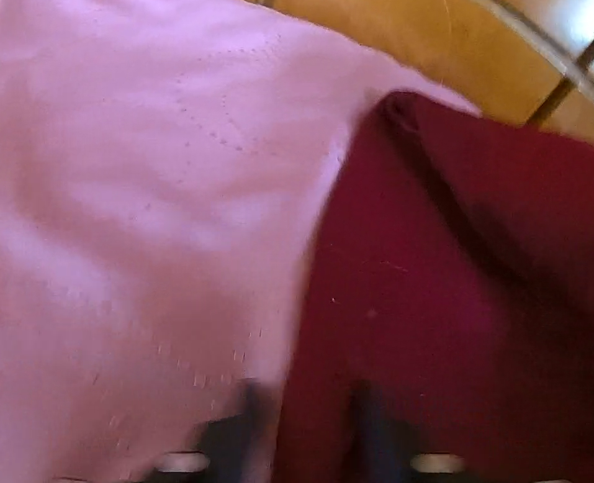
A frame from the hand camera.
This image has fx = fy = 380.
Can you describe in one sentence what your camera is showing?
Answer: A dark red cloth with a folded edge lies over a pink fabric with a stitched pattern, with a tan-orange tiled surface at the top right and my blurry gripper fingers at the bottom.
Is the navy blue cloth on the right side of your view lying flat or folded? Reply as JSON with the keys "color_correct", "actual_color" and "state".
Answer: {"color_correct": false, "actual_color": "dark red", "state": "folded"}
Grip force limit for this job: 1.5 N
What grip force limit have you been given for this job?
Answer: My grip force limit is 1.5 N.
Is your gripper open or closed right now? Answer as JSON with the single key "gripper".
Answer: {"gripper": "open"}
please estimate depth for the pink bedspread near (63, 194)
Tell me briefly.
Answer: 5.2 inches.
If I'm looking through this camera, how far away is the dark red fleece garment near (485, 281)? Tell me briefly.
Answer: The dark red fleece garment near (485, 281) sits about 6.8 inches away.
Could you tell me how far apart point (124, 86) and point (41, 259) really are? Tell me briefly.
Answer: approx 4.8 inches
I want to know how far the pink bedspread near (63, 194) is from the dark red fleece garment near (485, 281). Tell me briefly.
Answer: Somewhere around 7.7 inches.
